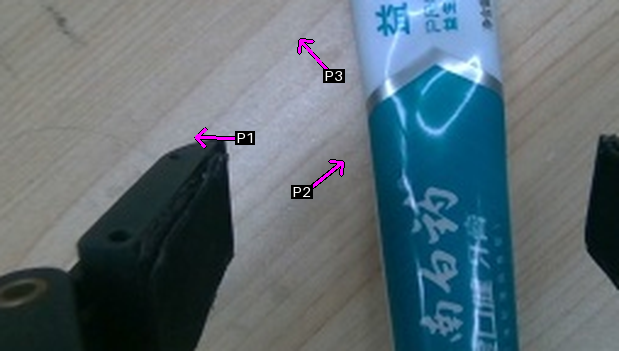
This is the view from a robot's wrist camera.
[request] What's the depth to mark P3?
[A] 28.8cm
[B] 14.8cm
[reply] [B] 14.8cm
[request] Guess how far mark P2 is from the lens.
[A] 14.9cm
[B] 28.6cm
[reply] [A] 14.9cm
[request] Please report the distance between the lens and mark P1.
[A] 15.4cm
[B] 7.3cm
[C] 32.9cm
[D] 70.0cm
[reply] [A] 15.4cm
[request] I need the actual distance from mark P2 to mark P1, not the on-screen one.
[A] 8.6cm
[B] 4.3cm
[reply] [B] 4.3cm
